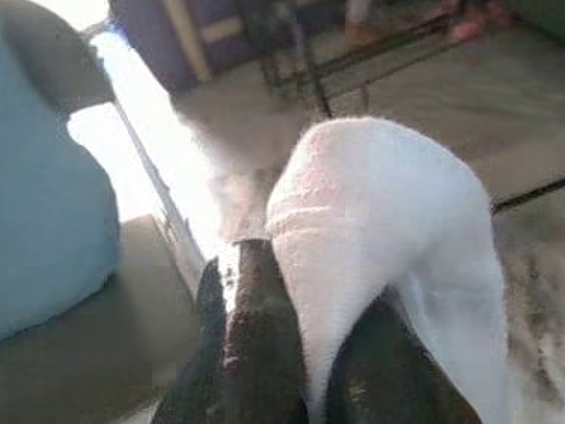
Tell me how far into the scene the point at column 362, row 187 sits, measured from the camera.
about 8.2 centimetres
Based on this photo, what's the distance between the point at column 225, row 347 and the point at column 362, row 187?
about 3.0 centimetres
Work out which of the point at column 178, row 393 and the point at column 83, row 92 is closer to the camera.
the point at column 178, row 393
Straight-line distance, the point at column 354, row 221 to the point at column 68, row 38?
about 70.9 centimetres
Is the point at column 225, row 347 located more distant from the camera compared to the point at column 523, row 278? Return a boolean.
false
